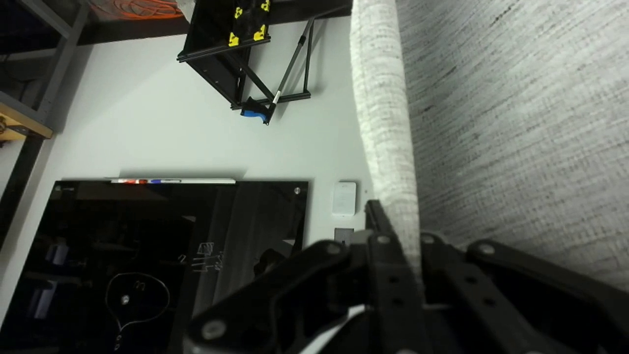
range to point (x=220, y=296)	1.3 metres
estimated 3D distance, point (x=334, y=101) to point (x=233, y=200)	0.6 metres
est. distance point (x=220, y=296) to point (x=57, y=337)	0.7 metres
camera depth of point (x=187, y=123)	1.6 metres
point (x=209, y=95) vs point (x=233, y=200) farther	point (x=209, y=95)
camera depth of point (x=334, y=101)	1.4 metres
